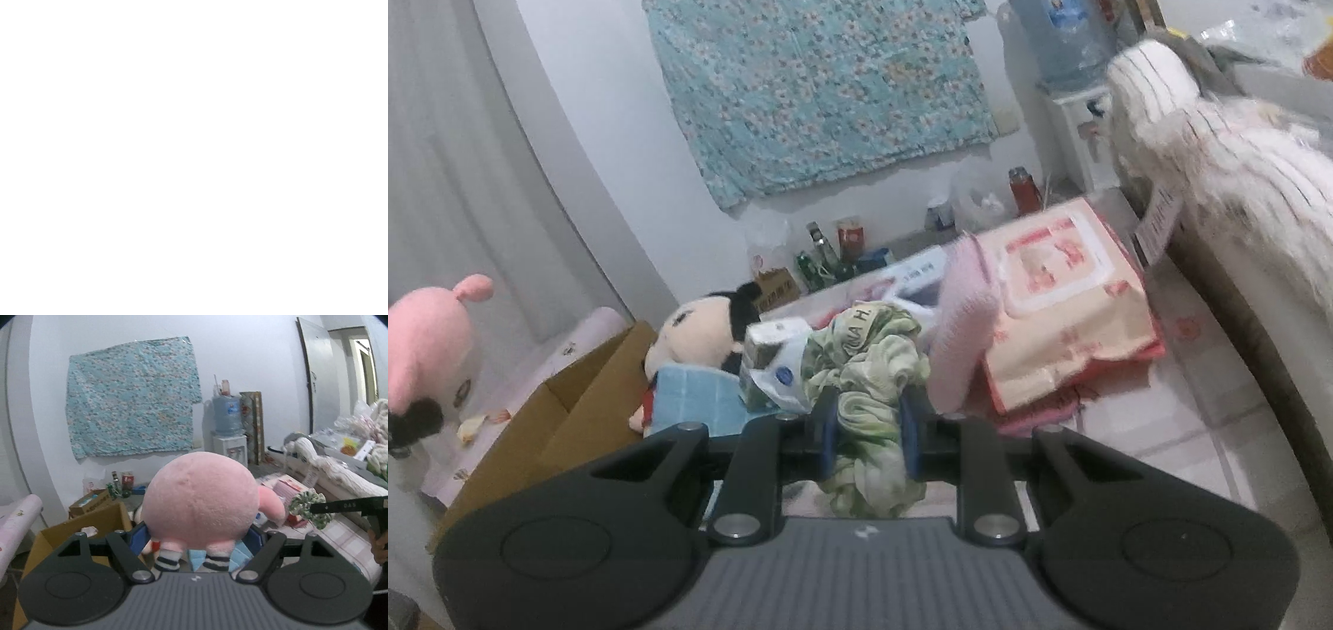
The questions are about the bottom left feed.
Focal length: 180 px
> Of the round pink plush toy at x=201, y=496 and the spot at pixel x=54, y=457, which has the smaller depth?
round pink plush toy at x=201, y=496
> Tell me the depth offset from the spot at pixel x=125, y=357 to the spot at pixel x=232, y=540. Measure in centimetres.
-123.6
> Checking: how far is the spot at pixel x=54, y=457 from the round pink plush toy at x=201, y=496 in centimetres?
157.9
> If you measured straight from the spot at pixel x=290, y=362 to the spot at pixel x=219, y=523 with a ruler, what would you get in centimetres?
251.3
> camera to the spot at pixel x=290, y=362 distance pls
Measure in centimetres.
170.7
